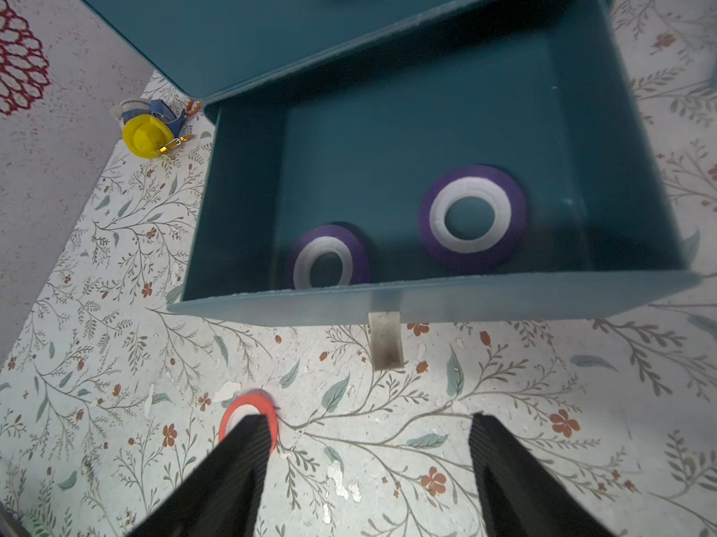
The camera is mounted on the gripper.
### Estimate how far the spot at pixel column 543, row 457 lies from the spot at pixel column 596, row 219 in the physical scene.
Going straight from the spot at pixel column 596, row 219 to the spot at pixel column 543, row 457 covers 14.0 cm.

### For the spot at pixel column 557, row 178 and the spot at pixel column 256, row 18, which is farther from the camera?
Between the spot at pixel column 256, row 18 and the spot at pixel column 557, row 178, the one that lies farther from the camera is the spot at pixel column 557, row 178.

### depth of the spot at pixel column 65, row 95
Along the camera's viewing axis, the spot at pixel column 65, row 95 is 54.3 cm out.

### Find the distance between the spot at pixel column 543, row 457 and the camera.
The camera is separated from the spot at pixel column 543, row 457 by 18.2 cm.

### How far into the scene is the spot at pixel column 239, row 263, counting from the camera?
From where the picture was taken, the spot at pixel column 239, row 263 is about 17.9 cm away.

